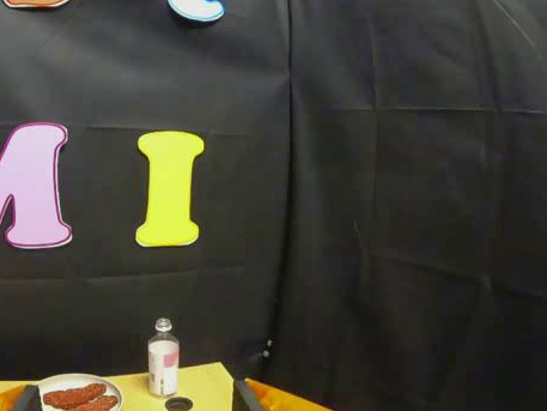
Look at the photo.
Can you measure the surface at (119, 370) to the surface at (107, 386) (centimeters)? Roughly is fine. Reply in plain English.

They're about 22 cm apart.

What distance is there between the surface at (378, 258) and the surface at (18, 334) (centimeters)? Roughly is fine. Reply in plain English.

About 88 cm, straight-line.

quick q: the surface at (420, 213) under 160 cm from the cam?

Yes

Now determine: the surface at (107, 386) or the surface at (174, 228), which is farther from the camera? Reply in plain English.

It's the surface at (174, 228).

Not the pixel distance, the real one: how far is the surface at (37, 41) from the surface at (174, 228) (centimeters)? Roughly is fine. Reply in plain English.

Somewhere around 60 cm.

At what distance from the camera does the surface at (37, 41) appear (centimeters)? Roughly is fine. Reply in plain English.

Estimated at 67 cm.

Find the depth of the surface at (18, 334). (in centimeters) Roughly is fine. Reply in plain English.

Somewhere near 68 cm.

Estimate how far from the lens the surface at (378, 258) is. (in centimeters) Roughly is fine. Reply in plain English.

91 cm from the camera.

